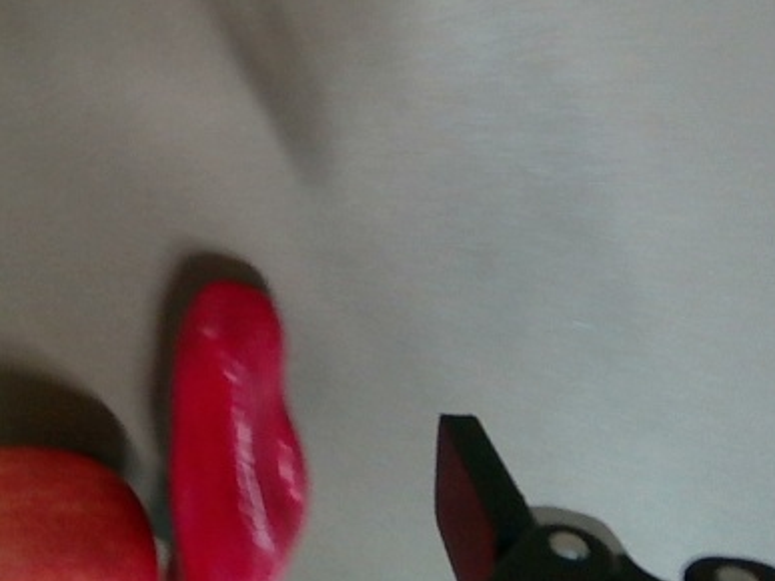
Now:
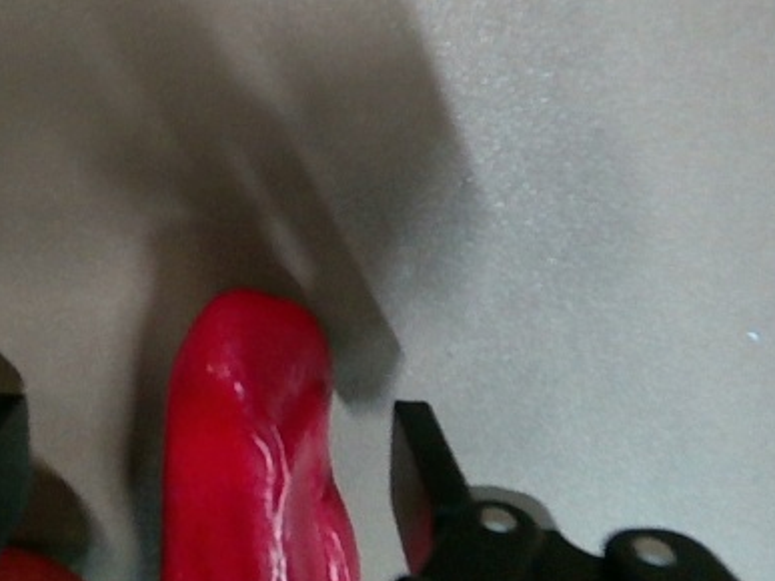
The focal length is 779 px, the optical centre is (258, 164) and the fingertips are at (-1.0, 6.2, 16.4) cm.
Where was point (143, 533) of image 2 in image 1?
[162, 450]
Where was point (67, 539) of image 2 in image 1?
[110, 452]
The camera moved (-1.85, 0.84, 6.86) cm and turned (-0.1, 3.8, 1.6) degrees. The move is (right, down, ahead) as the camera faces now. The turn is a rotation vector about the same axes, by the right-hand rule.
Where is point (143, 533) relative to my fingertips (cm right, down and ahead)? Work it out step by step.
Same point in image 1: (162, 450)
Lens distortion: small
Corrected for the turn = (162, 450) rotated by (0.1, -3.8, -1.6) degrees = (117, 455)
Disparity in y = 455 - 533 = -78 px
Pixels from centre = 455 - 164 = 291 px
Depth = (focal length * move down - pixels from centre * move ahead) / disparity = (779 * 0.84 - 291 * 6.86) / (-78) = (654.36 - 1996.26) / (-78) = -1341.9 / (-78) = 17.2 cm
Right of the camera = (x - centre x) * depth / focal length = (143 - 258) * 17.2 / 779 = -2.5 cm
Down from the camera = (y - centre y) * depth / focal length = (533 - 164) * 17.2 / 779 = 8.1 cm
From the fingertips = (right, down, depth) - fingertips = (-2.5, 8.1, 17.2) - (-1.0, 6.2, 16.4) = (-1.5, 1.9, 0.8) cm
Between the fingers? no
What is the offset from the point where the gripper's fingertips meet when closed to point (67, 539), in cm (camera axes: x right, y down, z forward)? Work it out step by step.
Same point in image 1: (110, 452)
Lens distortion: small
Corrected for the turn = (110, 452) rotated by (0.1, -3.8, -1.6) degrees = (64, 459)
Disparity in y = 459 - 539 = -80 px
Pixels from centre = 459 - 164 = 295 px
Depth = (focal length * move down - pixels from centre * move ahead) / disparity = (779 * 0.84 - 295 * 6.86) / (-80) = (654.36 - 2023.7) / (-80) = -1369.34 / (-80) = 17.1 cm
Right of the camera = (x - centre x) * depth / focal length = (67 - 258) * 17.1 / 779 = -4.2 cm
Down from the camera = (y - centre y) * depth / focal length = (539 - 164) * 17.1 / 779 = 8.2 cm
From the fingertips = (right, down, depth) - fingertips = (-4.2, 8.2, 17.1) - (-1.0, 6.2, 16.4) = (-3.2, 2.0, 0.7) cm
Between the fingers? no
